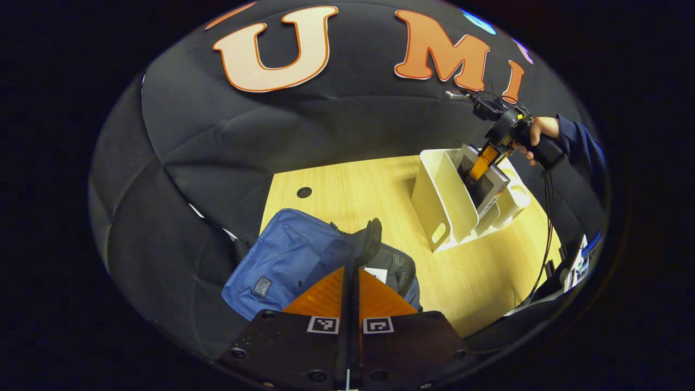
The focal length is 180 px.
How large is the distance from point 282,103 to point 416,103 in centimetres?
40.8

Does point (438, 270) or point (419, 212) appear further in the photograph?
point (419, 212)

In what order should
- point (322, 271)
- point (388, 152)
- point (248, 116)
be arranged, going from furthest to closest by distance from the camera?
point (388, 152) > point (248, 116) > point (322, 271)

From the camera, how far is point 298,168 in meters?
0.684

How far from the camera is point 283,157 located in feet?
1.990

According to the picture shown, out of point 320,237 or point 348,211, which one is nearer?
point 320,237

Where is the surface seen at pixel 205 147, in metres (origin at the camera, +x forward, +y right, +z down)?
(0.405, -0.463, -0.188)

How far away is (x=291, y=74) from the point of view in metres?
0.317

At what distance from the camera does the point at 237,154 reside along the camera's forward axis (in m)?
0.503

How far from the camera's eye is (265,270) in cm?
30.6

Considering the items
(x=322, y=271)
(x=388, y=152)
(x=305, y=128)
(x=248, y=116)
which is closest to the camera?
(x=322, y=271)

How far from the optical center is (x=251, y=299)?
0.820 ft

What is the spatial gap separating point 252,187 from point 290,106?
42.3 cm

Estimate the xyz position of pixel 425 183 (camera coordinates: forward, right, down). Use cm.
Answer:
(43.0, 21.2, -4.5)

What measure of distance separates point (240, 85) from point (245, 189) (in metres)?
0.482

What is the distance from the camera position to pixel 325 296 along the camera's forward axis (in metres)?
0.093

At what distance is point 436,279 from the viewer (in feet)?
1.205

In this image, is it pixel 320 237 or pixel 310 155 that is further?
pixel 310 155

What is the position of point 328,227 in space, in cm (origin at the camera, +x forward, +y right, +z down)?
(39.2, -4.2, 7.7)

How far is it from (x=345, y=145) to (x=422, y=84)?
36.2cm

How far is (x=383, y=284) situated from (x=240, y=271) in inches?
13.16

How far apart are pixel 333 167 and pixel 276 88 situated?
42.0 centimetres

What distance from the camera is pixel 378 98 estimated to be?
420mm
